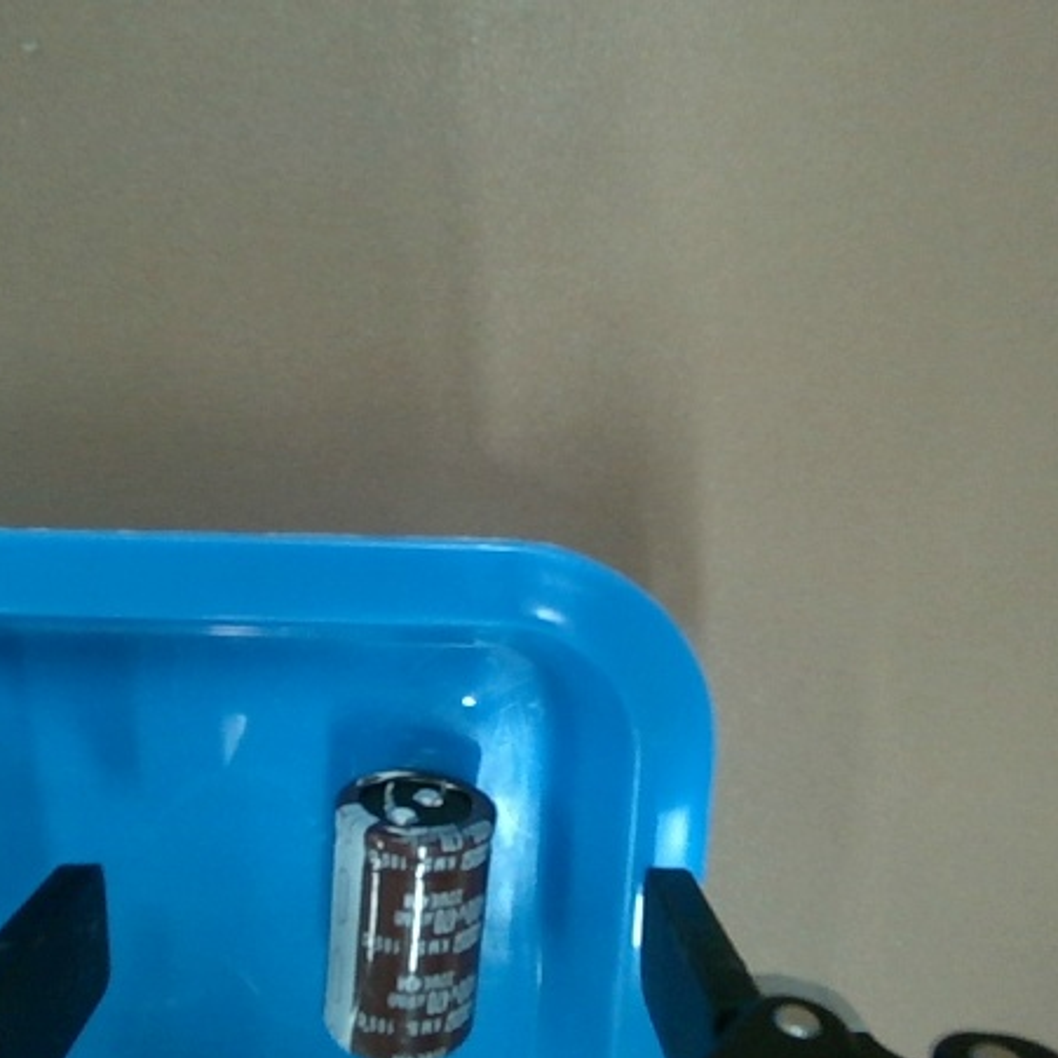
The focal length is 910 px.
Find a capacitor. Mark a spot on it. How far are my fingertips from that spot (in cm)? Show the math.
Where the fingertips would meet: pixel (374, 916), depth ≈ 16.4 cm
Capacitor: pixel (409, 916), depth ≈ 15.7 cm
Forward = object depth − fingertip depth = 15.7 − 16.4 = -0.7 cm
Right of the fingertips ≈ 0.6 cm
Down from the fingertips ≈ -0.3 cm
Straight-line distance = √(forward² + right² + down²) = √((-0.7)² + 0.6² + (-0.3)²) = 1.0 cm
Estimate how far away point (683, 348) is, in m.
0.171
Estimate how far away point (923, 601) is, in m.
0.181
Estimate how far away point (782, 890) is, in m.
0.193
